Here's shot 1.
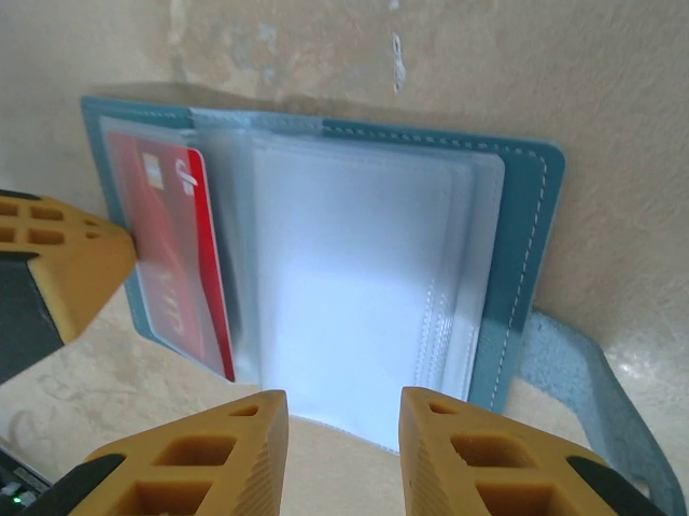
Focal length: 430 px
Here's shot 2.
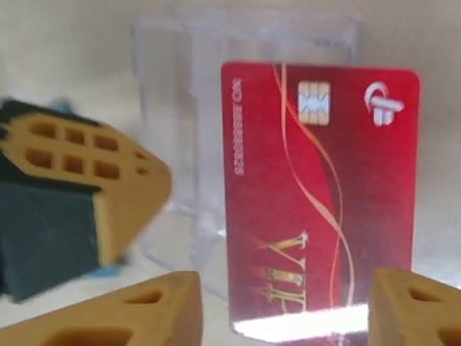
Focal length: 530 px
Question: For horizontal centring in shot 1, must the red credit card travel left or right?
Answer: right

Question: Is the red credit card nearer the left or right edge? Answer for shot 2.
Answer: right

